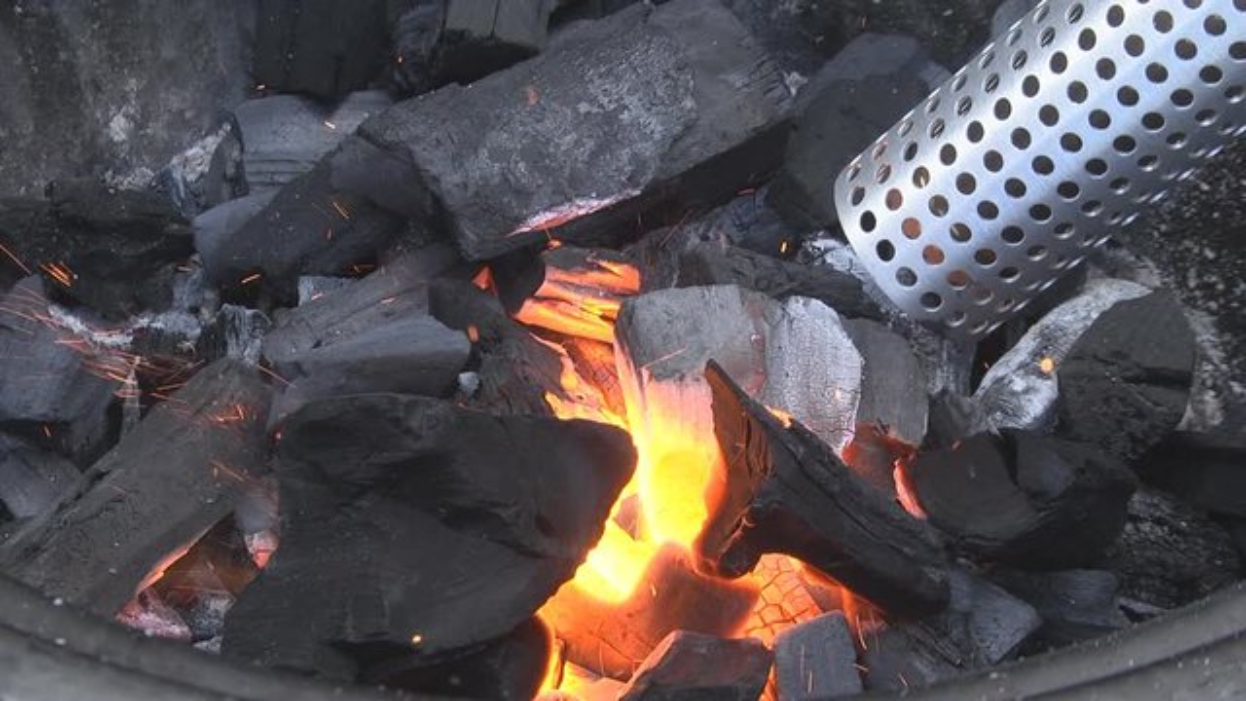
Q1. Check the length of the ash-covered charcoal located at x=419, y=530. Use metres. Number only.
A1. 0.105

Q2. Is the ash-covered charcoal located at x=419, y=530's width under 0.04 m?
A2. No

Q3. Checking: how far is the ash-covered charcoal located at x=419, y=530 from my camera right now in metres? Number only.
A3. 0.529

